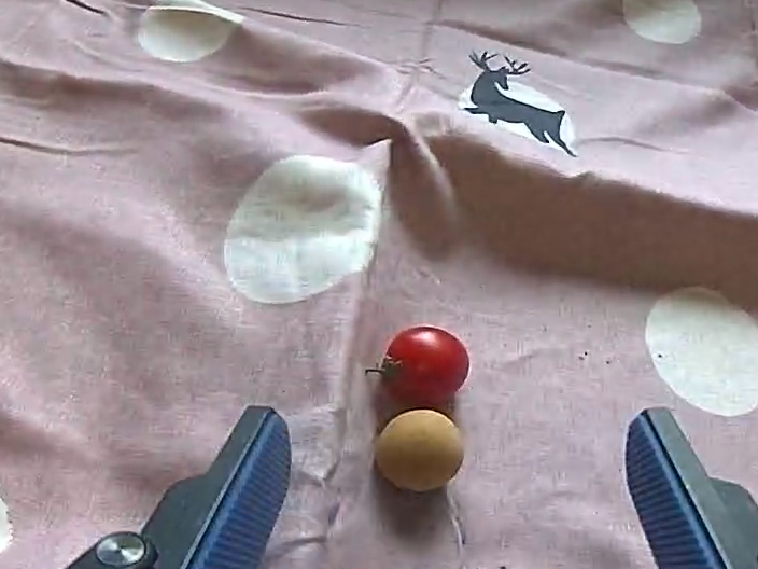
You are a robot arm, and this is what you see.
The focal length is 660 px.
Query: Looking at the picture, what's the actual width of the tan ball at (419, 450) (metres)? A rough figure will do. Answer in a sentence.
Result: The span of the tan ball at (419, 450) from edge to edge is 0.03 metres.
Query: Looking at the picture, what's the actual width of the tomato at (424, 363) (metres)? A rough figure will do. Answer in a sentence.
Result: The span of the tomato at (424, 363) from edge to edge is 0.03 metres.
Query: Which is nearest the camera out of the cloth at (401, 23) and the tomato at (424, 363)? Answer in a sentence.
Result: From the camera's viewpoint, the closer of the cloth at (401, 23) and the tomato at (424, 363) is the tomato.
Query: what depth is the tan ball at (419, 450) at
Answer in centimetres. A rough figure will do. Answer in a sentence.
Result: The tan ball at (419, 450) has a depth from the camera of 20 centimetres.
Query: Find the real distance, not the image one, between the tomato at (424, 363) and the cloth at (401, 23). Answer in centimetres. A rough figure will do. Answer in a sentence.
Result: Taking depth into account, the tomato at (424, 363) and the cloth at (401, 23) are 27 centimetres apart.
